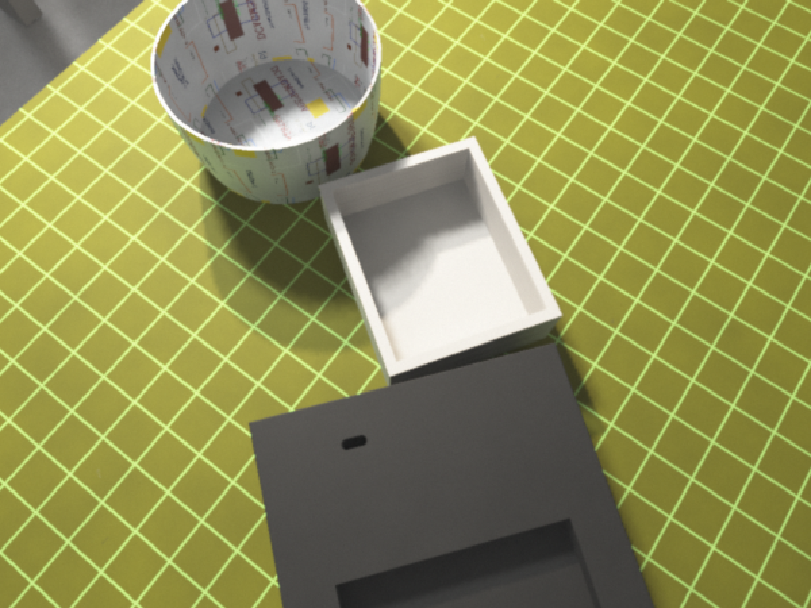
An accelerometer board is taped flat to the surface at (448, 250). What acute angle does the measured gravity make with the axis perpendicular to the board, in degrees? 0°
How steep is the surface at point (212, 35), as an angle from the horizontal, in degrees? 85°
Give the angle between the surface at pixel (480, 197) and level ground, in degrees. 89°
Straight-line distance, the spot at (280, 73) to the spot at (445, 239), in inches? 5.5 inches
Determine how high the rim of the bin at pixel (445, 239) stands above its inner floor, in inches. 1.0 inches
